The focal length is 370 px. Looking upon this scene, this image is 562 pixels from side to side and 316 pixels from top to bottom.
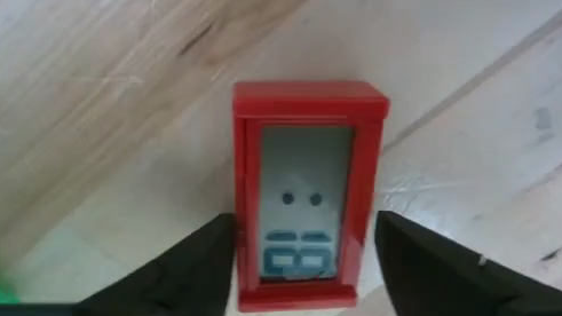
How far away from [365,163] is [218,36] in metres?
0.05

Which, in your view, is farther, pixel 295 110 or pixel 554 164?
pixel 554 164

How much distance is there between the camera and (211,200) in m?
0.11

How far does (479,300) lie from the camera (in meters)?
0.06

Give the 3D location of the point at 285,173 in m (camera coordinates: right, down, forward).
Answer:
(0.001, 0.004, 0.096)

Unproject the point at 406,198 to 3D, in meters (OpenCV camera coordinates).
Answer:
(0.040, 0.013, 0.119)

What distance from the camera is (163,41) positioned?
90 mm

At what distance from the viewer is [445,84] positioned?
4.12 inches

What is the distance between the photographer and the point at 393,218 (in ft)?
0.32

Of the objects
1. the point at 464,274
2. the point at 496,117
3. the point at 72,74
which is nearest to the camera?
the point at 464,274

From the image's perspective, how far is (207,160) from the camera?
0.10 metres

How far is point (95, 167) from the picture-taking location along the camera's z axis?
100 millimetres

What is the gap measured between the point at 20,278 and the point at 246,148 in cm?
8.4

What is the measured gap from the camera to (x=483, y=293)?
60 millimetres

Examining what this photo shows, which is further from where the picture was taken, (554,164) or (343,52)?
(554,164)

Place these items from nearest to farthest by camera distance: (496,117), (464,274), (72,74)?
1. (464,274)
2. (72,74)
3. (496,117)

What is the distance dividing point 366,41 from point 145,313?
81 millimetres

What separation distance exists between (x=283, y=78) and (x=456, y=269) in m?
0.06

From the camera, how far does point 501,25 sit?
0.10 metres

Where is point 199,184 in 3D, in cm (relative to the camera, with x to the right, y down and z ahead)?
(-2.3, 0.8, 10.6)

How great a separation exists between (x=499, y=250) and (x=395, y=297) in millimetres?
66

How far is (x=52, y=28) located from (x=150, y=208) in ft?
0.17

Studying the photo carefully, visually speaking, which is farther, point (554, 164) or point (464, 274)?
point (554, 164)
